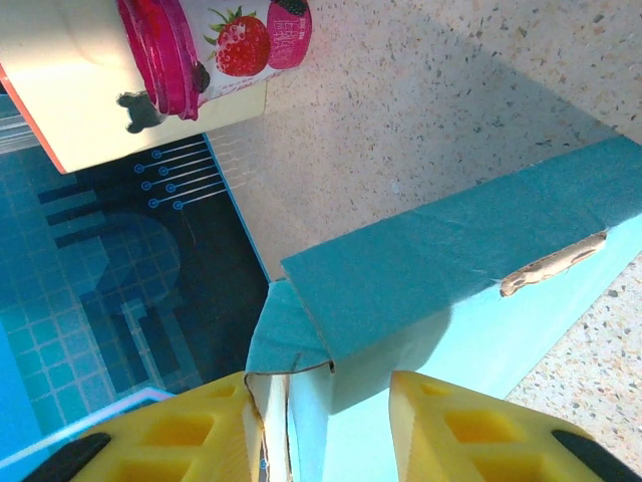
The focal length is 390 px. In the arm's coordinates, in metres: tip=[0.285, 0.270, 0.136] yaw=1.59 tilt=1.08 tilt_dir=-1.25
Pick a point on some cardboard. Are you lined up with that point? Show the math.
Cardboard: pixel (399, 293)
Going straight down, the gripper lands at: (328, 391)
Error right in the image: about -0.006 m (as if seen from straight overhead; perspective puts the point's pixel right of the landing spot)
Error up in the image: about 0.017 m
Image right, in the arm's axes = (cos(yaw), sin(yaw)) = (cos(1.59), sin(1.59)) = (-0.019, 1.000)
Image up, in the arm's axes = (-sin(yaw), cos(yaw)) = (-1.000, -0.019)
Move = error right * image right + error up * image up = -0.006 * (-0.019, 1.000) + 0.017 * (-1.000, -0.019) = (-0.017, -0.006) m
Target = tip + move = (0.285, 0.270) + (-0.017, -0.006) = (0.268, 0.264) m
Length of the move = sqrt((-0.017)^2 + (-0.006)^2) = 0.018 m
Lined up (within 0.02 m)? 0.018 < 0.02, so yes
